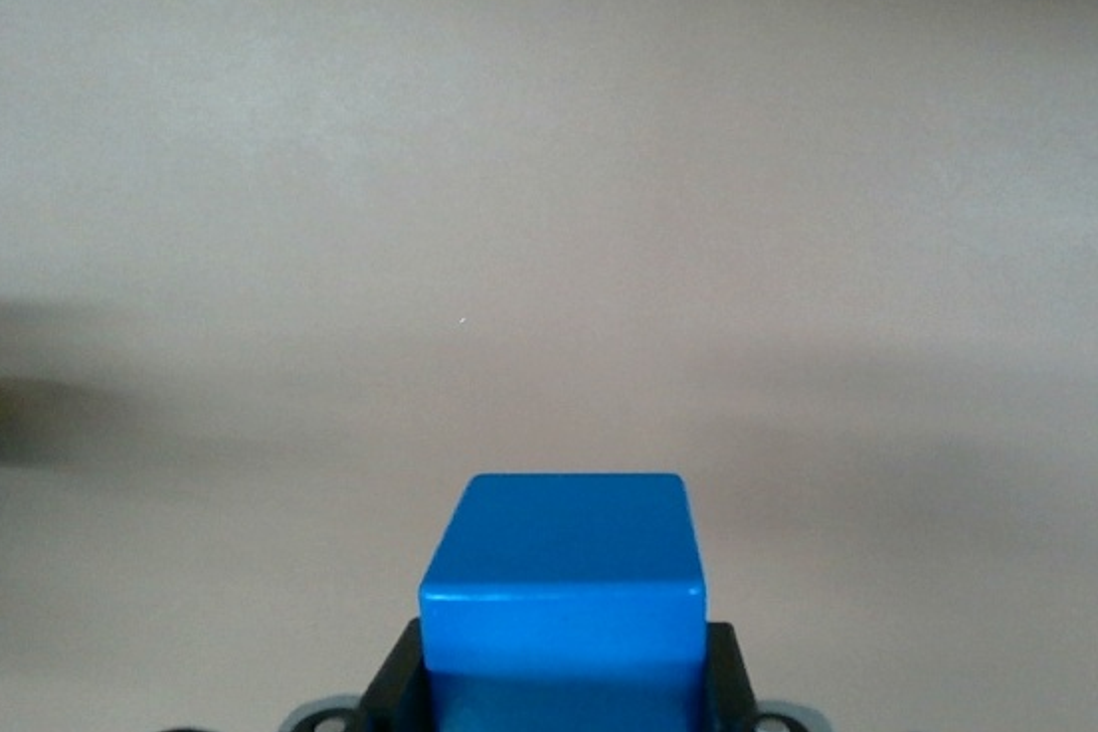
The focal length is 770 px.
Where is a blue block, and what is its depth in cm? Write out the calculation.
Position in the image: (563, 591)
Endpoints: (424, 645), (705, 645)
Apparent span = 705 - 424 = 281 px
Physical span ≈ 4.9 cm
Distance = focal length × physical span / apparent span = 770 × 4.9 / 281 = 13.4 cm
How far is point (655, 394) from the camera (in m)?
0.490
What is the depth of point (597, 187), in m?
0.462
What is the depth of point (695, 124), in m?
0.455
